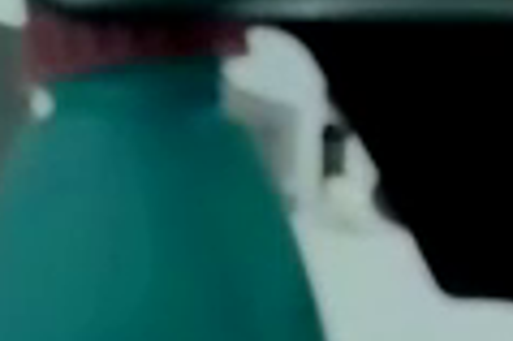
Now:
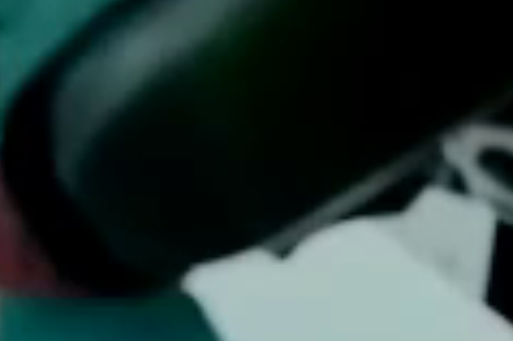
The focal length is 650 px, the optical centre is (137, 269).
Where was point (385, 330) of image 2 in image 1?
out of view
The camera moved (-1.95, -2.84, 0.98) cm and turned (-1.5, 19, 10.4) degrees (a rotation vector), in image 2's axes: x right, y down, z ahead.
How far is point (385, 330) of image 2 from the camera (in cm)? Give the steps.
In image 1: out of view, so can't triangulate
Depth by eye ~ 40.6 cm
